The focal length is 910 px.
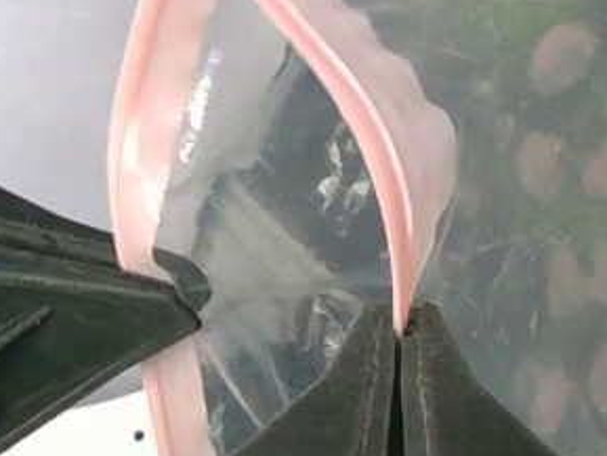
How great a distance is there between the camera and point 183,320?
0.723ft

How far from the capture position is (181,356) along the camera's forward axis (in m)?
0.223

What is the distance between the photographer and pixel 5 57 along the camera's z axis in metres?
0.734

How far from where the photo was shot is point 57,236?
0.775ft

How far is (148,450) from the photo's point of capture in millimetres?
535

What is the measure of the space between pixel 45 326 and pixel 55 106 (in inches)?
22.58

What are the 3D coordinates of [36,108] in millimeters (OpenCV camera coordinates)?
(-213, -98, 765)

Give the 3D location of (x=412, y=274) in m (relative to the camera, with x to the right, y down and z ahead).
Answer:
(0.016, 0.006, 0.128)

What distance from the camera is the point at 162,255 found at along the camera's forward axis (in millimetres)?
214

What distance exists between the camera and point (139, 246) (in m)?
0.215

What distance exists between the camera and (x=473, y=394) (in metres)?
0.101

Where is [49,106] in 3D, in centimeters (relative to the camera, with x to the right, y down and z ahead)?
(-20.4, -10.0, 76.8)

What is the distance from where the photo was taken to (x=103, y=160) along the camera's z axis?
2.668 ft
